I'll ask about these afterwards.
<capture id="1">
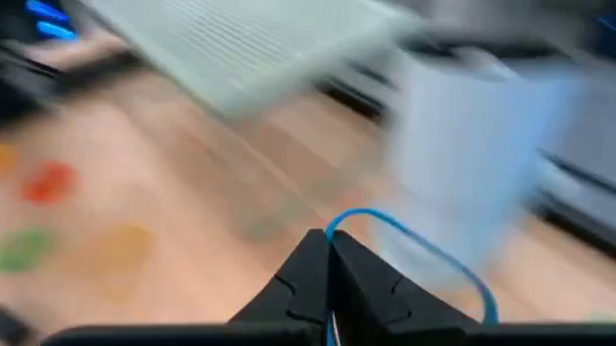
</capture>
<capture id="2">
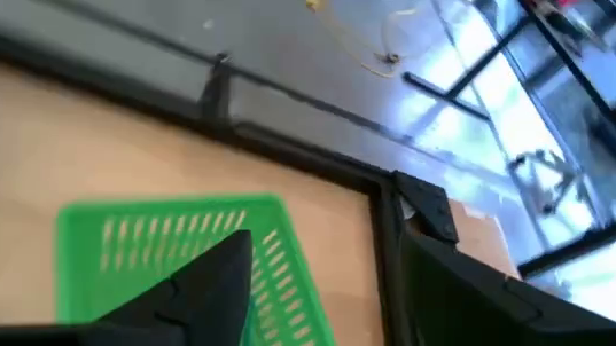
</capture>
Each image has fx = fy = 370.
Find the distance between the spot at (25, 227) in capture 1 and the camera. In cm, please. I'd estimate 37.3 cm.
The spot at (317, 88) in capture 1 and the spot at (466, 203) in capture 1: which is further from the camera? It's the spot at (317, 88) in capture 1.
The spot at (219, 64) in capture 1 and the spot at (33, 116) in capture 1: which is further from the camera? The spot at (33, 116) in capture 1 is further.
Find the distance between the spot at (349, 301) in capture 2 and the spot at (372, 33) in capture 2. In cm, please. Best guess: 262.2 cm.
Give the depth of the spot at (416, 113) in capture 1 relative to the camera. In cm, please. It's roughly 24.7 cm from the lens.
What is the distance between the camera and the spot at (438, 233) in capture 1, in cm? Roughly 27.6 cm from the viewpoint.
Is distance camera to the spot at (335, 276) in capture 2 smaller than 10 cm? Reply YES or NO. NO
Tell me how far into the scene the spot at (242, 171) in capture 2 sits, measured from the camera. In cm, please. The spot at (242, 171) in capture 2 sits about 29.1 cm away.
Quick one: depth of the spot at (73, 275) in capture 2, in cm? The depth is 14.7 cm.
